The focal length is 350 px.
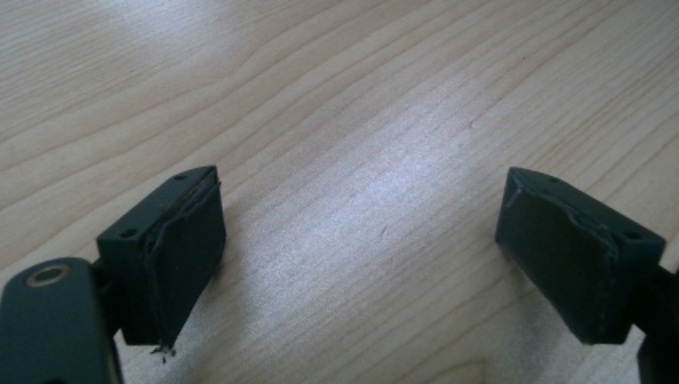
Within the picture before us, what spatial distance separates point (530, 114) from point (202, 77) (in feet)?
0.394

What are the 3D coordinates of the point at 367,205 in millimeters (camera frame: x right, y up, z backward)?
(9, -4, -108)

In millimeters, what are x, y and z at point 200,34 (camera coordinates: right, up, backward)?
(-55, 62, -137)

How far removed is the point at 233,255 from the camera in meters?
0.101

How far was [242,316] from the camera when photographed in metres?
0.094

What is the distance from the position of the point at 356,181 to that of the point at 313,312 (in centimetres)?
4.2

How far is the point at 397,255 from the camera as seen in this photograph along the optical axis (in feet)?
0.335

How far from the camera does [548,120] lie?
0.404 feet

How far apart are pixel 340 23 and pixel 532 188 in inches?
4.07

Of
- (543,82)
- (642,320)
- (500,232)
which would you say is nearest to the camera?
(642,320)

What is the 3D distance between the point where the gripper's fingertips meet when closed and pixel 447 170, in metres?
0.032

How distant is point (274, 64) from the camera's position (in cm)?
13.1

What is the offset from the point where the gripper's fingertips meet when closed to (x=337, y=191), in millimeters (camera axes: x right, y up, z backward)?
(-6, -4, -2)

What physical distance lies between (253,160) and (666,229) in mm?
132

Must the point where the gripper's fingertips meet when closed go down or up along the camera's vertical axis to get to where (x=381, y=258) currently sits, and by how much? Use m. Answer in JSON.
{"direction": "down", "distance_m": 0.024}

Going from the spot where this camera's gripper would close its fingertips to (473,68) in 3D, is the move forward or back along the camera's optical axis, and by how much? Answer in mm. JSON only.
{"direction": "forward", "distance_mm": 25}

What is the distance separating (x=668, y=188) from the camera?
11.3 centimetres

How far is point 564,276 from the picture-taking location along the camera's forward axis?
0.218 feet

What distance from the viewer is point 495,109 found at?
0.125 metres

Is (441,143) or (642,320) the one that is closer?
(642,320)

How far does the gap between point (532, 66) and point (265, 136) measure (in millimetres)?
105

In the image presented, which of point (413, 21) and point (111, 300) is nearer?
point (111, 300)

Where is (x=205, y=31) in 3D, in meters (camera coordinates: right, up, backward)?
(-0.053, 0.064, -0.137)

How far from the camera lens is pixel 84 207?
10.6 cm

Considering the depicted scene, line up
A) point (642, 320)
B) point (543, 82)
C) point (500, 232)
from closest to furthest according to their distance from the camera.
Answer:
point (642, 320)
point (500, 232)
point (543, 82)
